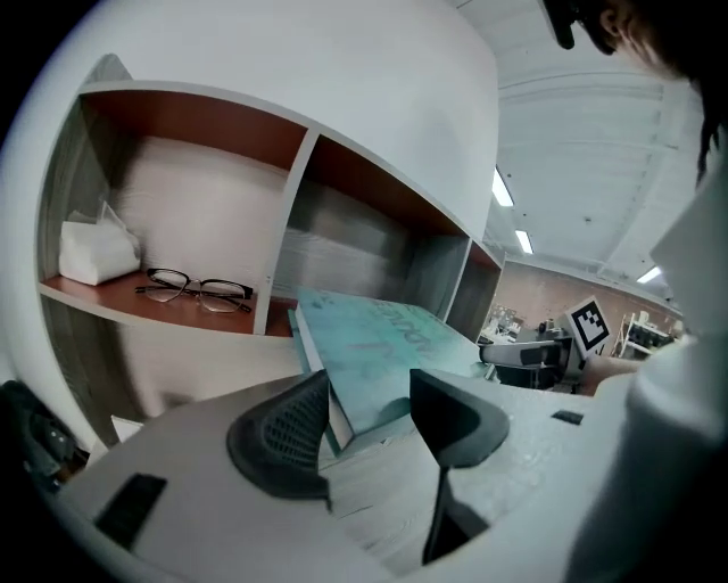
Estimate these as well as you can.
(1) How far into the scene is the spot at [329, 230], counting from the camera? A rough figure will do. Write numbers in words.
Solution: Twenty-nine centimetres
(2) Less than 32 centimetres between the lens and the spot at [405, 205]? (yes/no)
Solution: Yes
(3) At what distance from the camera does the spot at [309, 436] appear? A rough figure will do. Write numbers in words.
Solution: Six centimetres
